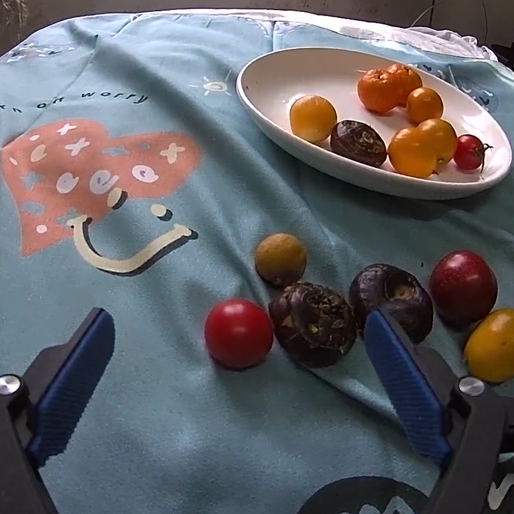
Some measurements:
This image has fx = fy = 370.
For a viewer looking at a mirror reflection of this photo, which item sits on the right-hand side, the plum or the tan longan?
Answer:
the tan longan
If a cursor that belongs on the red tomato at (238,332) sat on the plum instead, which way would it be off, left or right?
Answer:
right
